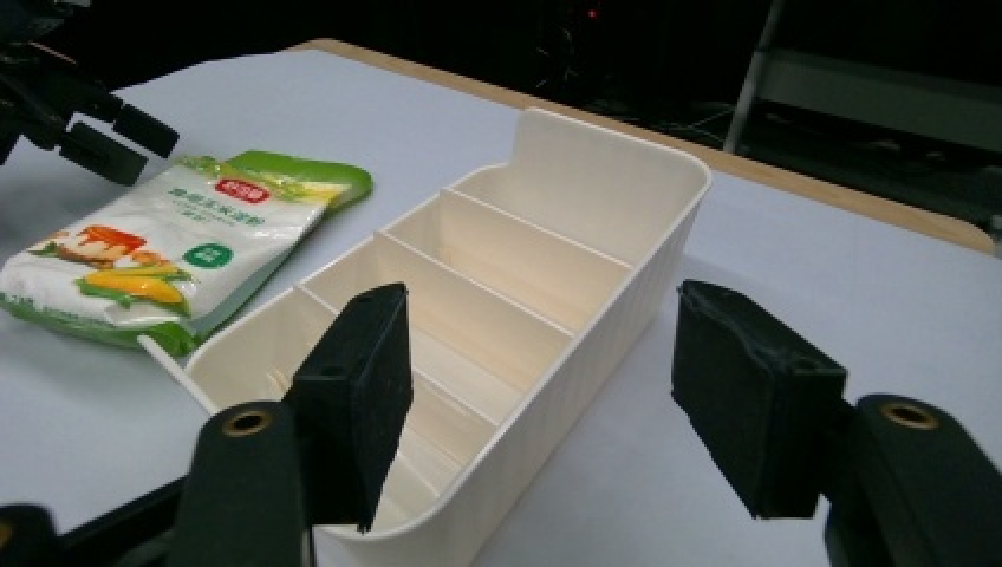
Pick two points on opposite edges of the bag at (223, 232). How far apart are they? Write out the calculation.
Actual size: about 21.1 cm
Endpoints: (56, 330), (344, 163)
Size in the image = sqrt((344 - 56)^2 + (330 - 163)^2) = 333 px
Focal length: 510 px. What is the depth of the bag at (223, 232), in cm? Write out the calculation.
Depth = focal length * actual size / size in the image = 510 * 21.1 / 333 = 32.3 cm
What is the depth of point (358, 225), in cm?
37.1
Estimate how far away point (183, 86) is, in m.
0.549
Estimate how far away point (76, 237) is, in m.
0.294
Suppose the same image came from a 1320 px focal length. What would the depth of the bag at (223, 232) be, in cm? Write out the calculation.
Depth = focal length * actual size / size in the image = 1320 * 21.1 / 333 = 83.6 cm
